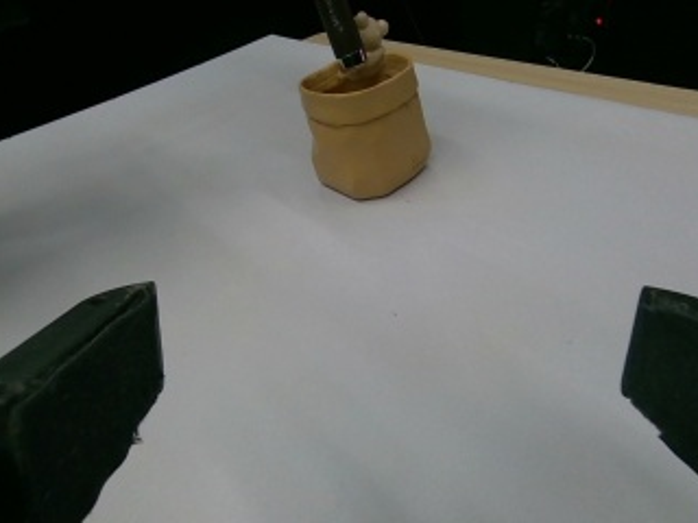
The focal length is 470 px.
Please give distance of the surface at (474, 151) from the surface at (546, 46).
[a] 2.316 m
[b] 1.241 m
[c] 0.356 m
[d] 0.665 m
[b]
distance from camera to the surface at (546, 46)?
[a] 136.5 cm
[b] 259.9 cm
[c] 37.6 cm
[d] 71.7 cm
[a]
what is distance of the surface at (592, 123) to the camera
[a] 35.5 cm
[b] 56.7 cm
[a]
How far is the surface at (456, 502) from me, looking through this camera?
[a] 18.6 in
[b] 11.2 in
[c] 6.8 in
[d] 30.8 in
[c]
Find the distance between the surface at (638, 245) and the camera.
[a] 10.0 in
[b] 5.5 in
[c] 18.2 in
[a]
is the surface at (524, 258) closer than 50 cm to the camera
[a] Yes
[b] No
[a]
